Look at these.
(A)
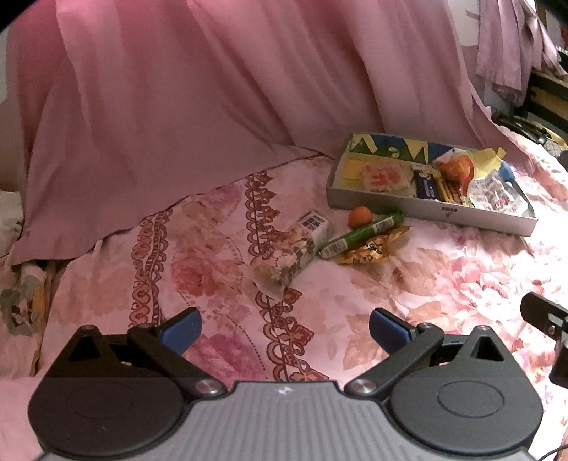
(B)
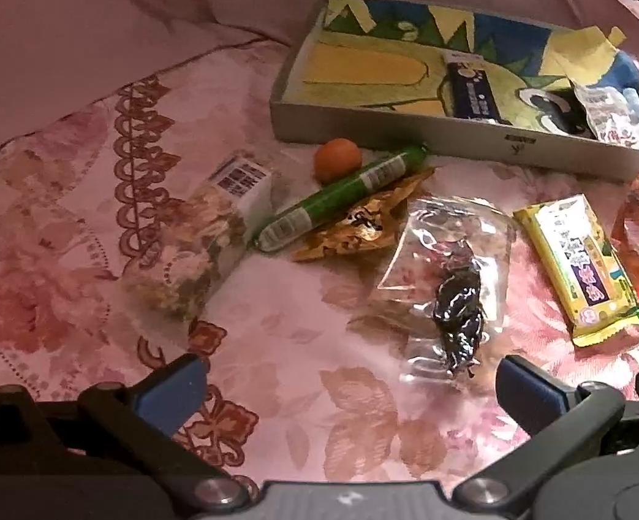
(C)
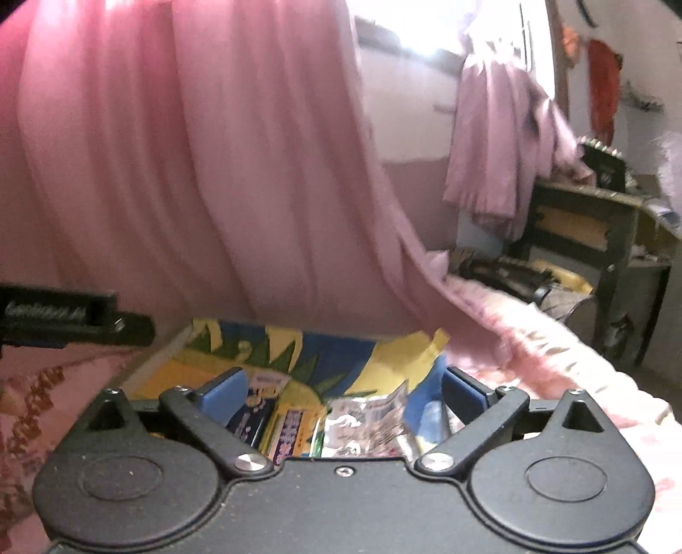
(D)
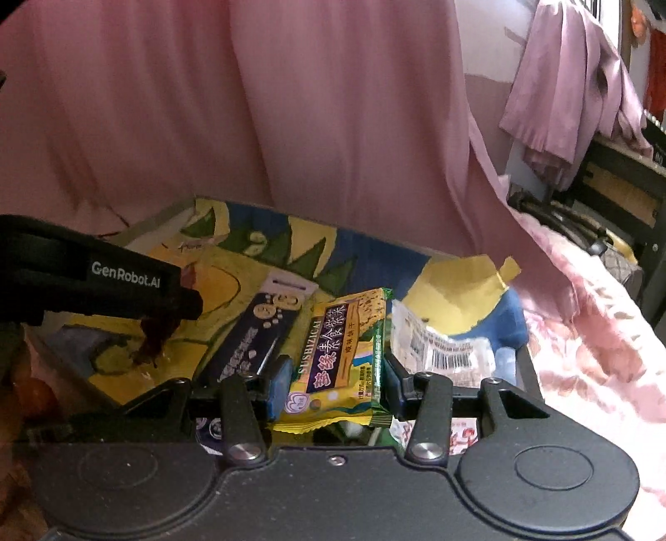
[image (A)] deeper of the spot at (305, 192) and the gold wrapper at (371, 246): spot at (305, 192)
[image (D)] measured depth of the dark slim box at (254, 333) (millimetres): 203
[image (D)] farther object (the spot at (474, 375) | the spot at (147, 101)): spot at (147, 101)
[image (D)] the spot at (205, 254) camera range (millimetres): 288
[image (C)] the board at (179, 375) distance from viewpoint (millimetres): 354
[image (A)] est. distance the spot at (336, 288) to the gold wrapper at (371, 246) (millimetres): 68
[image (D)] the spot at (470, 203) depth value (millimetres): 343
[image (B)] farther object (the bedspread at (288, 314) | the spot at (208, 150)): spot at (208, 150)
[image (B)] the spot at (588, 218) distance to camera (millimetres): 268
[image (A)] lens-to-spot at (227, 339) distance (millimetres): 244
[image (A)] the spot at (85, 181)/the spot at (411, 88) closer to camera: spot at (85, 181)
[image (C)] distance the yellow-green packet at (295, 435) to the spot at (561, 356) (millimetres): 325
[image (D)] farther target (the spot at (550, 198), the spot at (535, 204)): spot at (550, 198)
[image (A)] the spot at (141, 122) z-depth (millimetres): 432
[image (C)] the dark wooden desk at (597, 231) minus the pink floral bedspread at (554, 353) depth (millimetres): 225
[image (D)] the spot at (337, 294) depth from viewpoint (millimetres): 274
